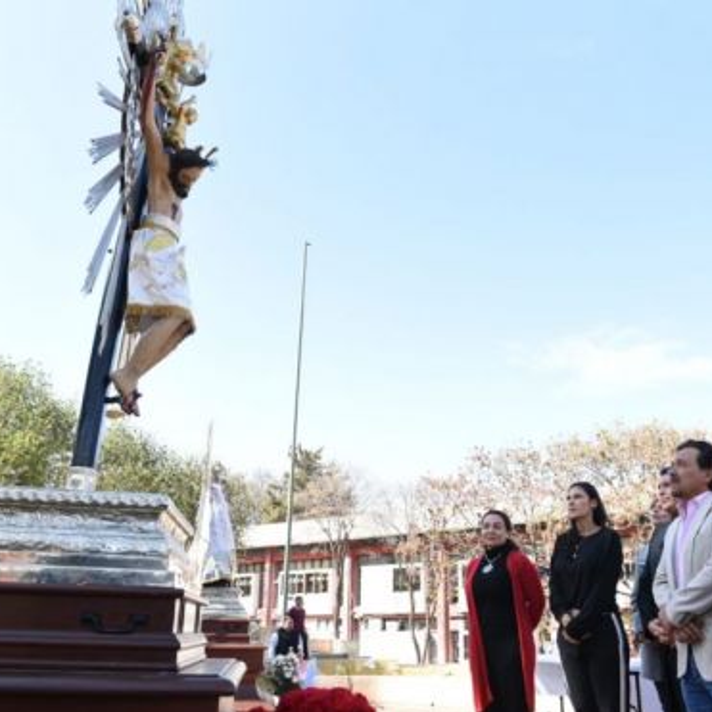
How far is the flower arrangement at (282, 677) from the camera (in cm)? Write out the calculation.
Edges: (256, 681), (301, 681)
True span ≈ 26.2 cm
Span in the image = 301 − 256 = 45 px
Focal length ≈ 770 px
Distance from the camera = focal length × true span / span in the image = 770 × 26.2 / 45 = 448.3 cm
